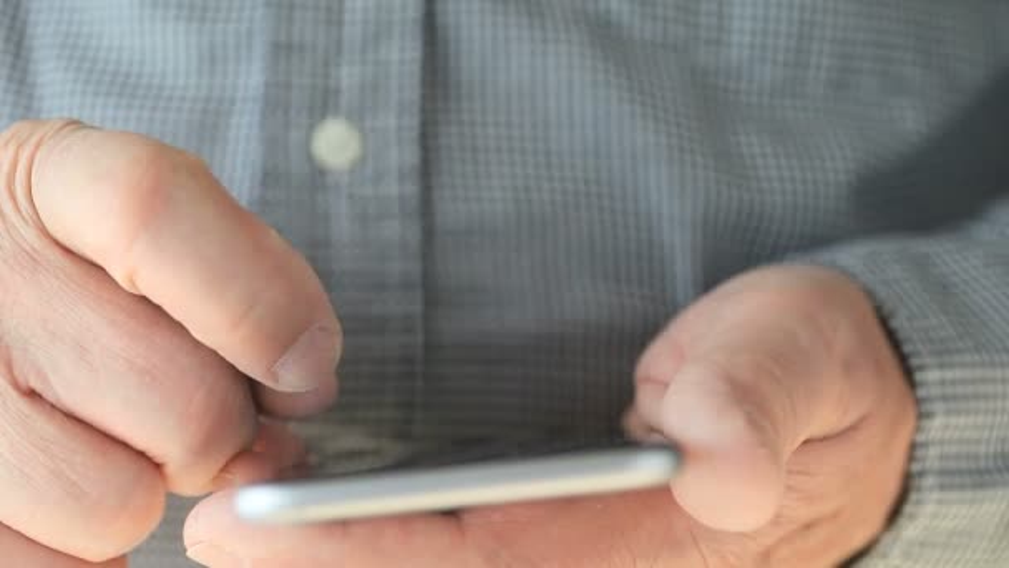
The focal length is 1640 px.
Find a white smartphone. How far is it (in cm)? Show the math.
Position in the image: (463, 480)
Opposite edges: (234, 504), (679, 460)
Apparent size = √((679 − 234)² + (504 − 460)²) = 447 px
Actual size ≈ 7.6 cm
Depth = focal length × actual size ÷ apparent size = 1640 × 7.6 ÷ 447 = 27.9 cm
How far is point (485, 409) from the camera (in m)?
0.412
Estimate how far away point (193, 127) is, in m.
0.409
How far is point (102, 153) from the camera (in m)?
0.320
